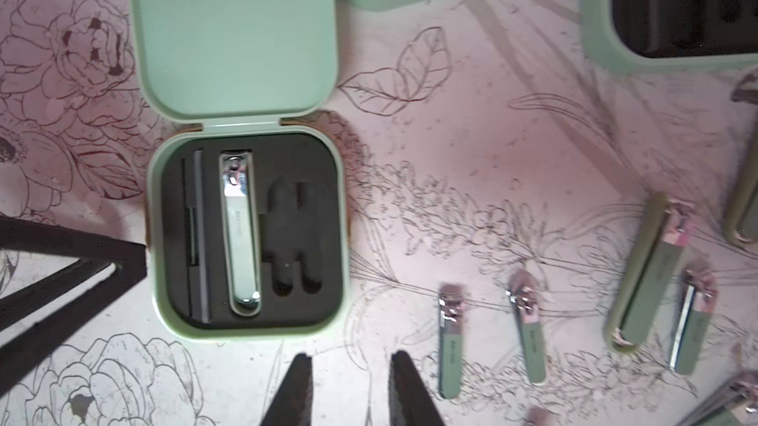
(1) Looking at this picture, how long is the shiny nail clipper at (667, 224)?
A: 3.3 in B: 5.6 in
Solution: A
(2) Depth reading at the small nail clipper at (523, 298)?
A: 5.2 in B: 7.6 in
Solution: B
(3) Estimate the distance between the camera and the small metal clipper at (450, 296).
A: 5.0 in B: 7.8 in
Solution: B
